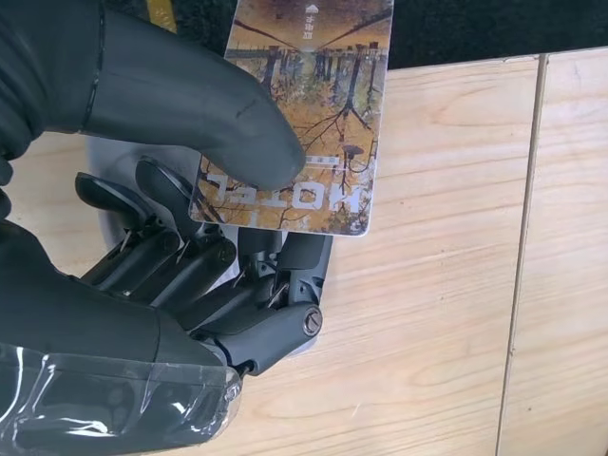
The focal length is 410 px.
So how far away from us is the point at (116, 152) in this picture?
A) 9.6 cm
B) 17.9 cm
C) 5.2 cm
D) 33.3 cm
B)
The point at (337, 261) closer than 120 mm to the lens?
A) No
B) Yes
A)
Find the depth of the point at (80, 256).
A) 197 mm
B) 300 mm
A)
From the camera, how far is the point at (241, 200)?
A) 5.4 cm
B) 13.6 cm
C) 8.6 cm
B)
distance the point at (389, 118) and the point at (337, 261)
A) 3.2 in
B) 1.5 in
A)
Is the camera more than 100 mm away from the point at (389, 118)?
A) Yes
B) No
A)
